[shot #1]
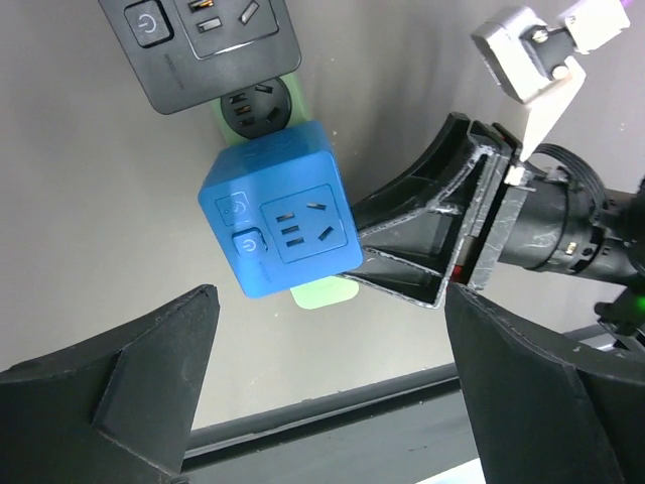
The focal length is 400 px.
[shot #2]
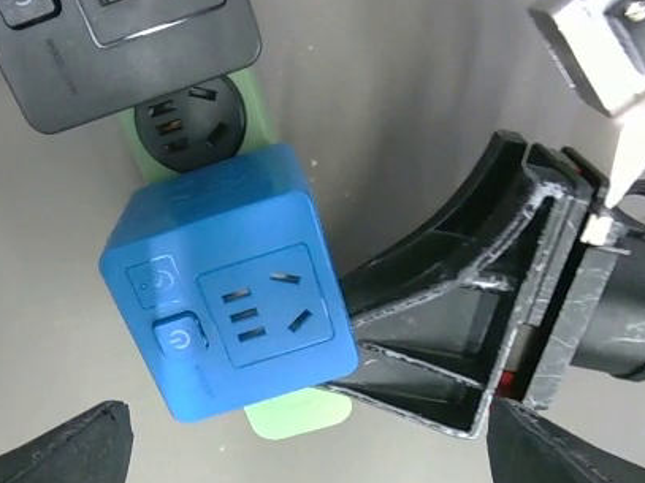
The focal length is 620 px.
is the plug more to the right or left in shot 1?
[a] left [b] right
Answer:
[a]
